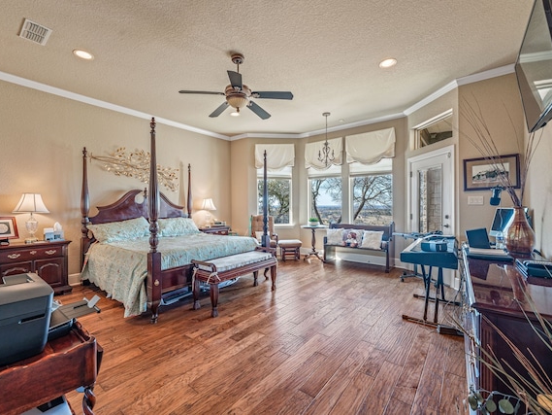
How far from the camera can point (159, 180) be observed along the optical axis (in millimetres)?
5125

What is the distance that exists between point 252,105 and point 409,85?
2362mm

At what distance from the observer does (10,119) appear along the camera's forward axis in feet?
11.3

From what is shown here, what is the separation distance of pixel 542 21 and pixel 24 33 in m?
4.12

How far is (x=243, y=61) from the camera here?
3.09 m

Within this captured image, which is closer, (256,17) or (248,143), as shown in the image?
(256,17)

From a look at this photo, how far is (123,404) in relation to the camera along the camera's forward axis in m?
1.66

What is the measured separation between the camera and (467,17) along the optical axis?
7.91ft

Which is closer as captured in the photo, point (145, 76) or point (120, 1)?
point (120, 1)

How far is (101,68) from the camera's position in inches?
128

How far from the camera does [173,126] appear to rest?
537 cm

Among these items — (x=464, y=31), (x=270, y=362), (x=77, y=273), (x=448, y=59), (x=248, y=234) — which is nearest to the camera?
(x=270, y=362)

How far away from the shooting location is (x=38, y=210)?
11.1 ft

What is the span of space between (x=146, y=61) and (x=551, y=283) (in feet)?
13.2

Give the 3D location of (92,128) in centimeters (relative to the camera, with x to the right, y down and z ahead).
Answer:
(-300, -128, 423)

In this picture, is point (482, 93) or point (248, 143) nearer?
point (482, 93)

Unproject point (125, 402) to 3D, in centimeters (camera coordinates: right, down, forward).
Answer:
(-98, 126, 168)

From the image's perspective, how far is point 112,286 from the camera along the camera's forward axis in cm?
322

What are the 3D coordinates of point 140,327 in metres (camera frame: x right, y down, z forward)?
(-1.42, 1.24, 2.70)

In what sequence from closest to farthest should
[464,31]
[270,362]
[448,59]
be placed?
[270,362] → [464,31] → [448,59]

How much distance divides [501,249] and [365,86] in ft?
8.90

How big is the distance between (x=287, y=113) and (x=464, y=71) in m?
2.66

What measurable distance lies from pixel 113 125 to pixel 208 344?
4030mm
